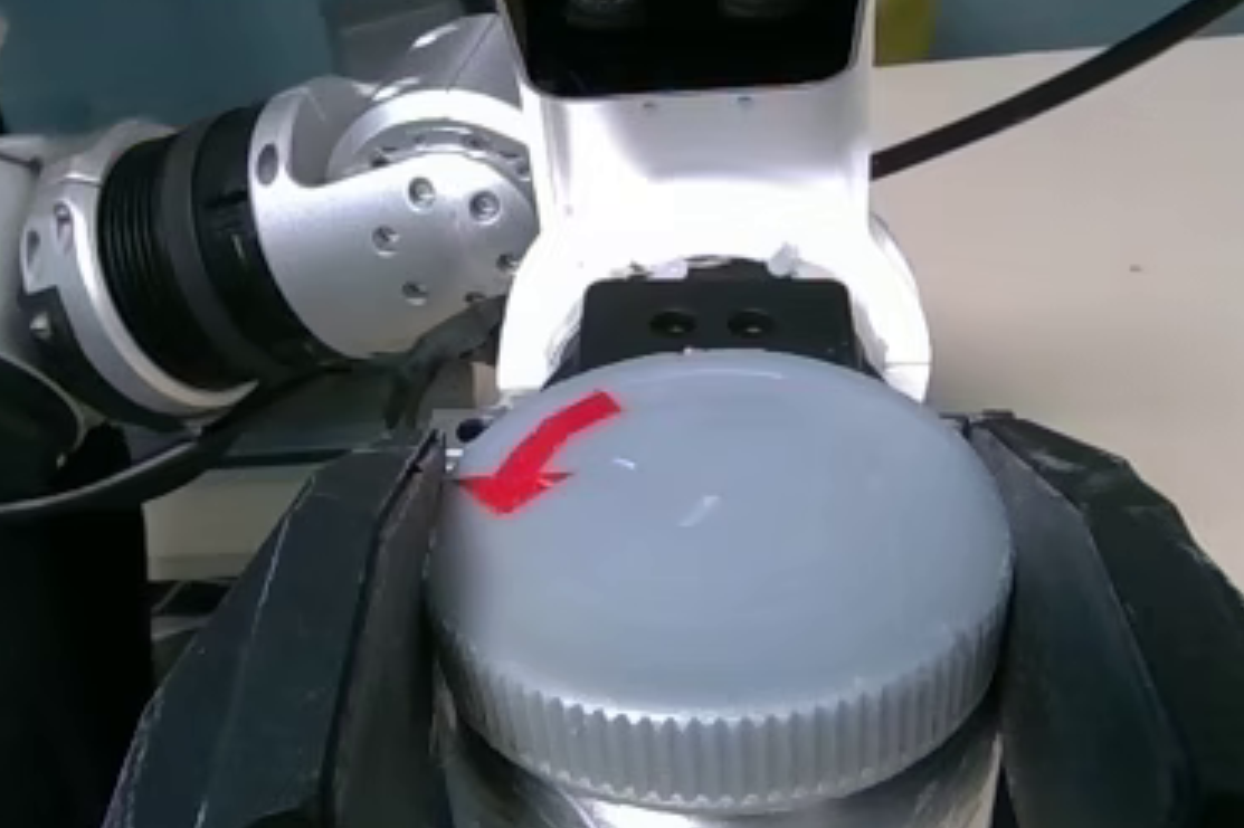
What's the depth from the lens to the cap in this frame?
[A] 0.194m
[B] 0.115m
B
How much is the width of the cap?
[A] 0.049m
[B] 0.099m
A
